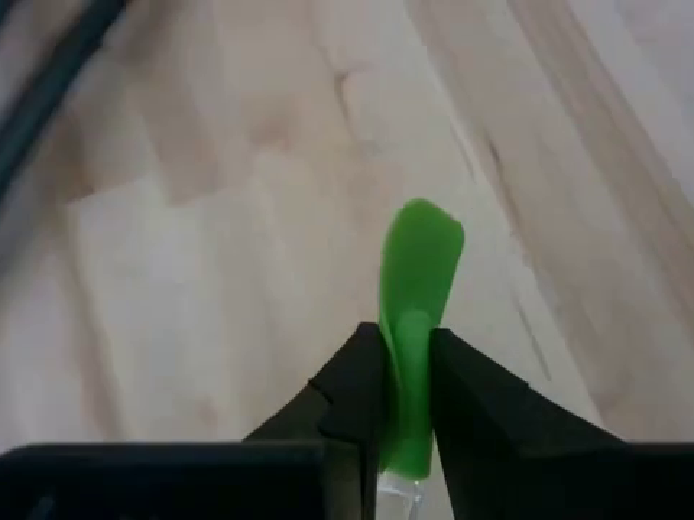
The spot at 551,208 appears at a camera distance of 205 mm.
In camera coordinates, the flat green utensil at pixel 418,267 has a depth of 113 mm.
The distance from the camera to the spot at 638,84 is 214 mm.
The estimated distance from the spot at 638,84 to the flat green utensil at pixel 418,267 is 178 mm.
The camera depth at the spot at 259,78 is 231 mm.
Judging by eye, the spot at 298,136 is 222 mm from the camera.
Measured from the camera, the spot at 3,379 is 207 mm away.
The camera sees the spot at 547,205 at a depth of 205 mm.
